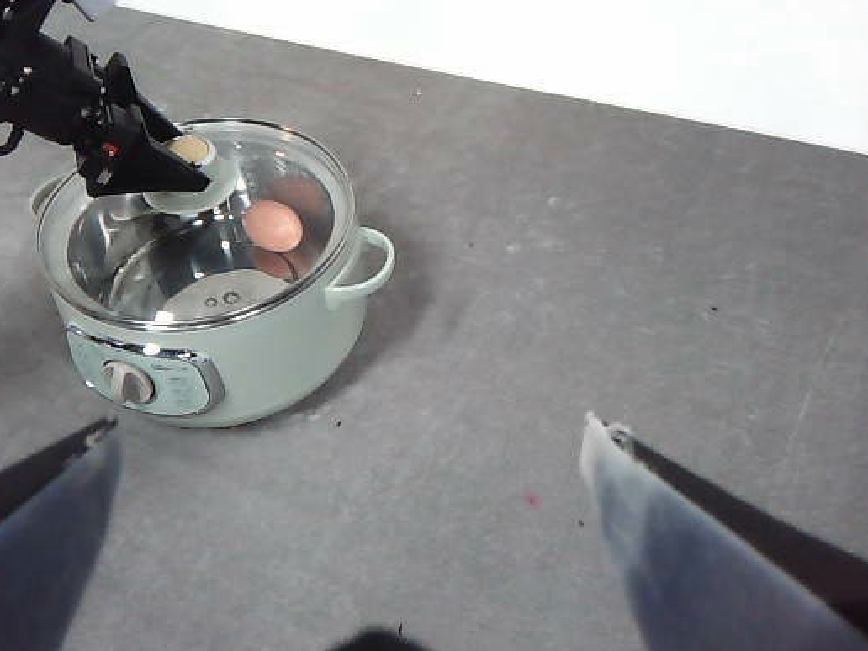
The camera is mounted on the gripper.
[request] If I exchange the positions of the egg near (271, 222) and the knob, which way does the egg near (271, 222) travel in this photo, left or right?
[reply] Left
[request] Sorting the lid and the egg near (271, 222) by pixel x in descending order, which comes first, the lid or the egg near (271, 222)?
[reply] The egg
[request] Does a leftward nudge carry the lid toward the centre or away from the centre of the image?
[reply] Away from the centre
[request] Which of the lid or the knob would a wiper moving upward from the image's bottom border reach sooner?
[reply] The knob
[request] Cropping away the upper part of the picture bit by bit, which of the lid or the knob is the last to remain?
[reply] The knob
